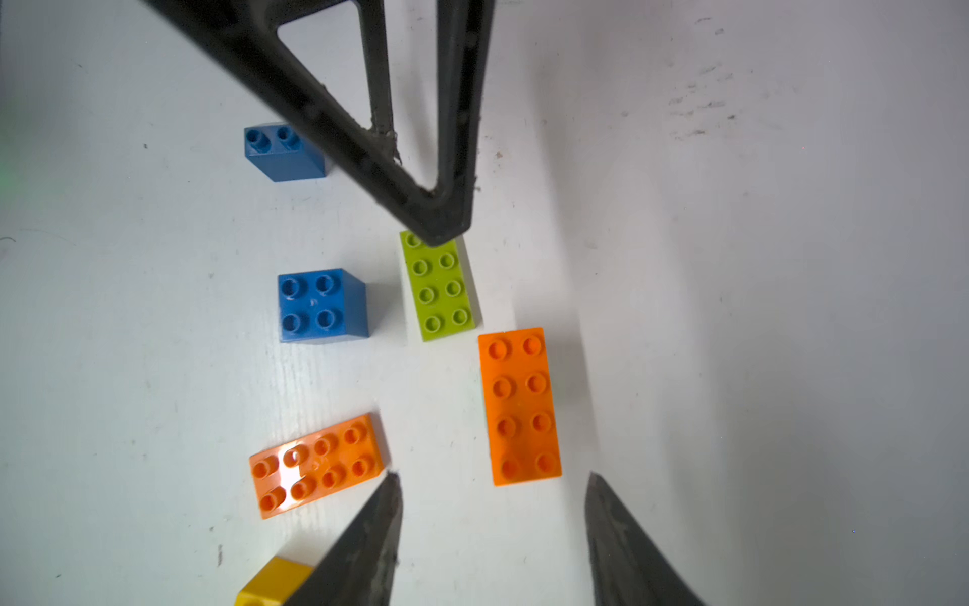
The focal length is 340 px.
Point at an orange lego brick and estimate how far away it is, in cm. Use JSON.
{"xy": [520, 409], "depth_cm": 15.8}
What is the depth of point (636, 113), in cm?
23.7
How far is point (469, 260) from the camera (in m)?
0.214
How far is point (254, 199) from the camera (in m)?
0.210
